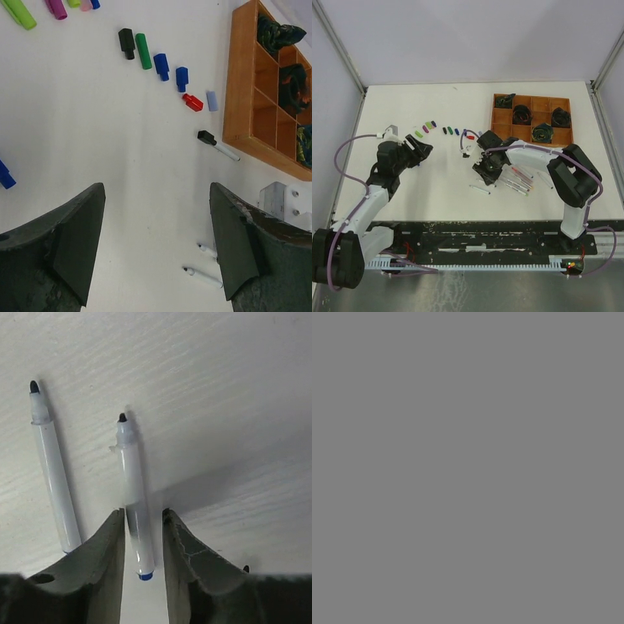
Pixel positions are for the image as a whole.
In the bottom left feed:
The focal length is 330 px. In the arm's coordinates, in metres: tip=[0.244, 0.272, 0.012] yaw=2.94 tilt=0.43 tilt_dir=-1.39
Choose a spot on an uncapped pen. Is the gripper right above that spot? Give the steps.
Uncapped pen: at (134, 489)
Going straight down, the gripper lands at: (144, 515)
Error right in the image ≈ -0.005 m
Error up in the image ≈ 0.013 m
Image right, in the arm's axes = (cos(yaw), sin(yaw)) = (cos(2.94), sin(2.94)) = (-0.980, 0.200)
Image up, in the arm's axes = (-sin(yaw), cos(yaw)) = (-0.200, -0.980)
Move = error right × image right + error up × image up = -0.005 × (-0.980, 0.200) + 0.013 × (-0.200, -0.980) = (0.002, -0.014) m
Goal = tip + move = (0.244, 0.272) + (0.002, -0.014) = (0.246, 0.258) m
Length of the move = √(0.002² + (-0.014)²) = 0.014 m
Lined up (within 0.02 m)? 0.014 < 0.02, so yes
